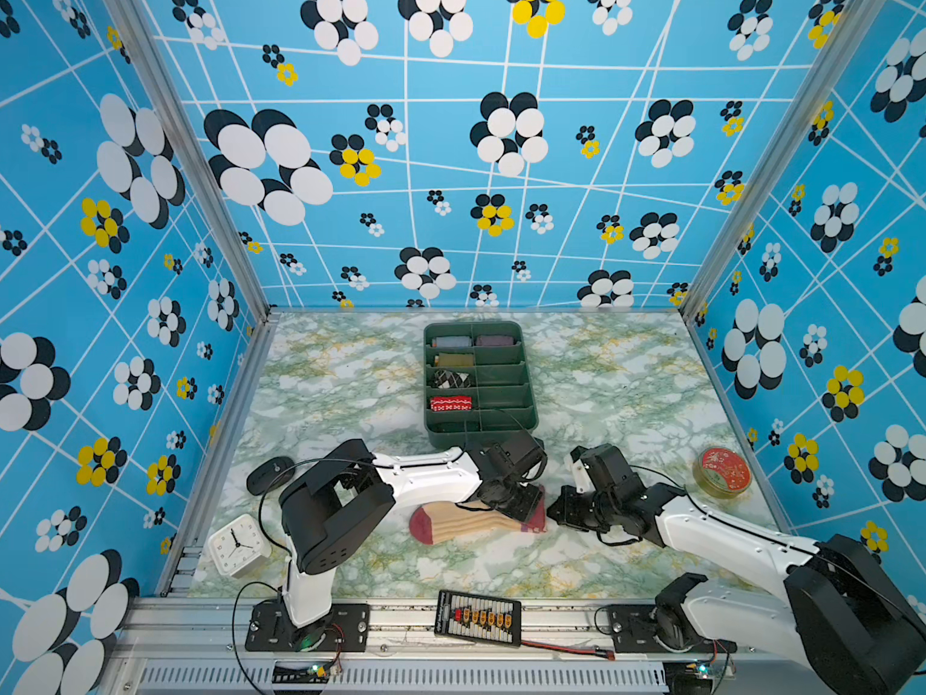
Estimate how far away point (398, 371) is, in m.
1.101
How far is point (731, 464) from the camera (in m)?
0.898
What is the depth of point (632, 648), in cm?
73.1
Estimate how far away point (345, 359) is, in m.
1.123
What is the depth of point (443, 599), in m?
0.768
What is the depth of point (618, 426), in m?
1.000
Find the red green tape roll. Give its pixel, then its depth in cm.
(726, 468), 89.5 cm
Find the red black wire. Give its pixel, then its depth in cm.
(534, 645), 73.0 cm
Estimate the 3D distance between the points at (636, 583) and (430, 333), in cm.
65.5
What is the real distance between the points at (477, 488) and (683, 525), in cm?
26.9
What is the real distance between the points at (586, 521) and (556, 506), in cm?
9.2
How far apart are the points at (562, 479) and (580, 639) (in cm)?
27.7
